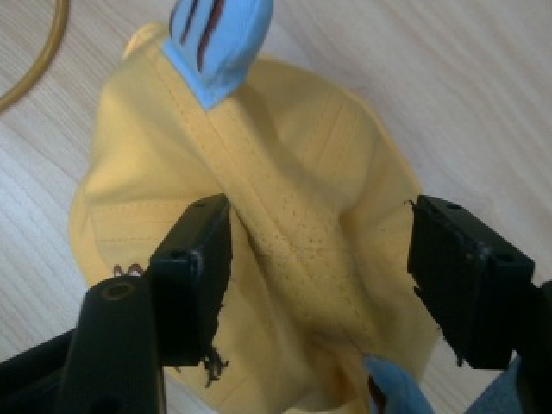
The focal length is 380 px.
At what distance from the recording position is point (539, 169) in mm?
241

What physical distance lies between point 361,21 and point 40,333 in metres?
0.259

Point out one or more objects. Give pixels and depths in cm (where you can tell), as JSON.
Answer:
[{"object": "desk", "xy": [514, 95], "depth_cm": 24.0}, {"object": "yellow hat", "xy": [299, 214]}]

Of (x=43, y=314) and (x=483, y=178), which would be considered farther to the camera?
(x=483, y=178)

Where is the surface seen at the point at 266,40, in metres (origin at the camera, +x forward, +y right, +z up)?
(0.224, -0.006, 0.100)

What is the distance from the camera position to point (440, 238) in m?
0.085

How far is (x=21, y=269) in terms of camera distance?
20.4 cm

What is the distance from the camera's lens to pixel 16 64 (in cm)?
20.7

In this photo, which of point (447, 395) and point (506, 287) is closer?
point (506, 287)

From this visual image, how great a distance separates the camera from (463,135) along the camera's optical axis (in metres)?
0.236

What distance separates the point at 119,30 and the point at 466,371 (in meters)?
0.292

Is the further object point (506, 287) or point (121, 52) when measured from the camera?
point (121, 52)

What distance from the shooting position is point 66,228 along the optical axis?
207 millimetres

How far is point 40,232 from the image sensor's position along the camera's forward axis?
0.676 ft

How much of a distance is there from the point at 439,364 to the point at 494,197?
0.365 feet

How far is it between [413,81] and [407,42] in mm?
25

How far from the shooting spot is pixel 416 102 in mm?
233

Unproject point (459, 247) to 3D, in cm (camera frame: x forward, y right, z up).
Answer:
(7.7, 3.8, -0.8)
